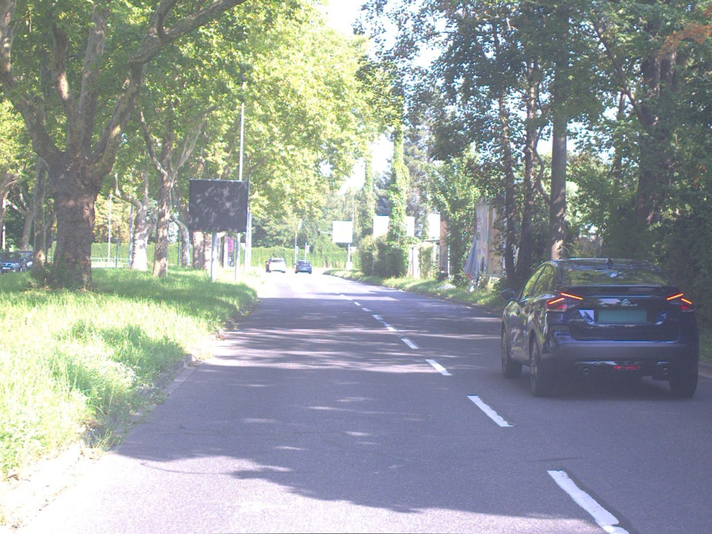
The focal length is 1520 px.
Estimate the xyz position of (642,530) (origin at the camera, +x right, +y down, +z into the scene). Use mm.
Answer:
(1681, 1537, 8975)

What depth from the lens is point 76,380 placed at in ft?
43.0

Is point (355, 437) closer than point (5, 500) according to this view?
No

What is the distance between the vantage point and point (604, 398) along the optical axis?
17238 millimetres

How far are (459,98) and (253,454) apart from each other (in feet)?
120

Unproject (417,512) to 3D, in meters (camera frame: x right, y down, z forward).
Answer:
(0.39, 1.53, 9.61)

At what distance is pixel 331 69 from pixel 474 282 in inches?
387

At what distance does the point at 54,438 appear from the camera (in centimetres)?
1070

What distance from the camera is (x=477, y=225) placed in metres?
59.5

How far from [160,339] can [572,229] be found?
19605 mm

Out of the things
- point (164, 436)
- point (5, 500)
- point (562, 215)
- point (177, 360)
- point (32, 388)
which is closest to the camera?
point (5, 500)

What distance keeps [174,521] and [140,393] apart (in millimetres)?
5326

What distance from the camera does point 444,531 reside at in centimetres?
895

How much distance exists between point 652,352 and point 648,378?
1.01ft

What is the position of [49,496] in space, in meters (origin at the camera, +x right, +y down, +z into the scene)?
(-1.97, 1.47, 9.78)

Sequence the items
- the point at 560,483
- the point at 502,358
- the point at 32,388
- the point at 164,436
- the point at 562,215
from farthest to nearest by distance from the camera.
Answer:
1. the point at 562,215
2. the point at 502,358
3. the point at 164,436
4. the point at 32,388
5. the point at 560,483

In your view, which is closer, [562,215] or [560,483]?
[560,483]

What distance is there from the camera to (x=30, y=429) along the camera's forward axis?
32.1ft

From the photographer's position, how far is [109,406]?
12941 mm

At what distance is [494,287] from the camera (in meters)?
52.1

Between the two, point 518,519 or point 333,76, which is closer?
point 518,519

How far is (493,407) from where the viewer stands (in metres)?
16.0

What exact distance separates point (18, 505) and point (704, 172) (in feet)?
60.1
